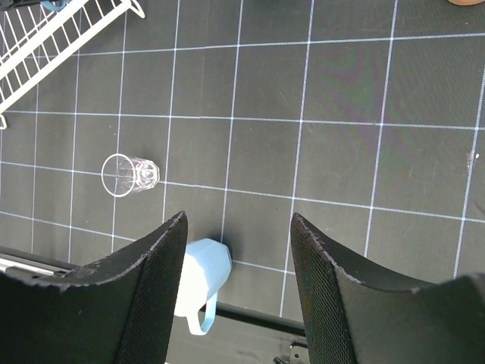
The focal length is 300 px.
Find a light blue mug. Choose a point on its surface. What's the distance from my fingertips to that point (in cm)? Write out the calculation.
Where the fingertips would meet: at (238, 217), depth ≈ 14.9 cm
Light blue mug: at (208, 263), depth ≈ 36.8 cm
Forward = object depth − fingertip depth = 36.8 − 14.9 = 21.9 cm
Right of the fingertips ≈ -4.1 cm
Down from the fingertips ≈ 8.3 cm
Total distance = √(forward² + right² + down²) = √(21.9² + (-4.1)² + 8.3²) = 23.8 cm
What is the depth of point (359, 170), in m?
0.392
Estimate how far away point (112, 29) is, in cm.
51.7
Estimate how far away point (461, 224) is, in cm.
35.6
